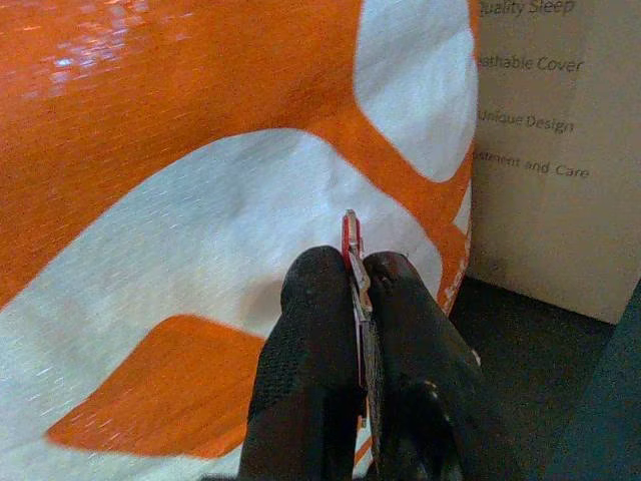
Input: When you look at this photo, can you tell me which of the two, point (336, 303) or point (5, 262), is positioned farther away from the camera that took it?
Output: point (5, 262)
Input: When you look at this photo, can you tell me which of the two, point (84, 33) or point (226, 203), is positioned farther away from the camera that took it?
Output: point (226, 203)
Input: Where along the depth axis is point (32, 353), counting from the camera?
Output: 4.3 inches
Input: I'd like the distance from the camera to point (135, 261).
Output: 4.3 inches
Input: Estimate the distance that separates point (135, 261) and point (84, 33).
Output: 2.2 inches
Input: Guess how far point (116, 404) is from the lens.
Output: 4.9 inches
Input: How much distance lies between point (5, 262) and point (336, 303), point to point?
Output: 3.2 inches
